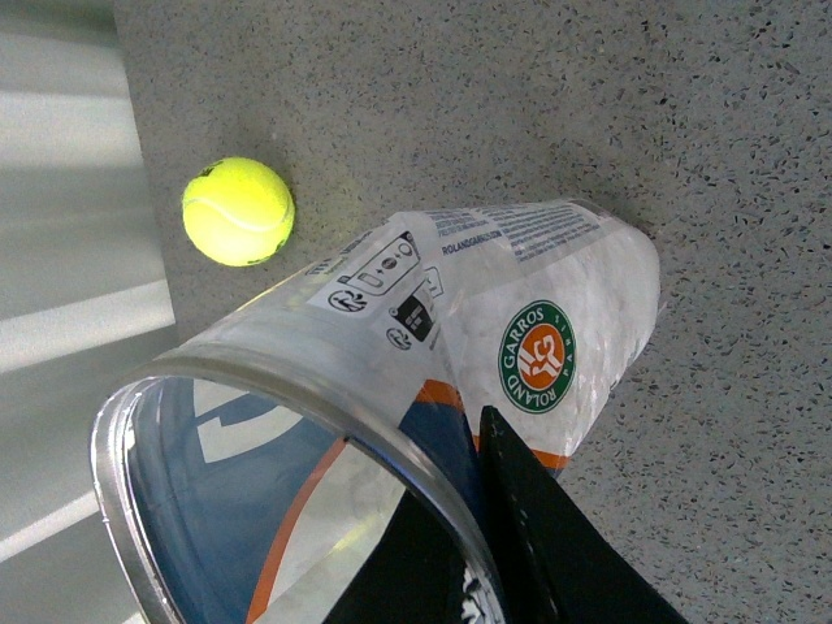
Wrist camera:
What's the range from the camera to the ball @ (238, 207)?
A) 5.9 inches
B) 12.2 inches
B)

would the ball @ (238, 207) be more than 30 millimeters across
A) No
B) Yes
B)

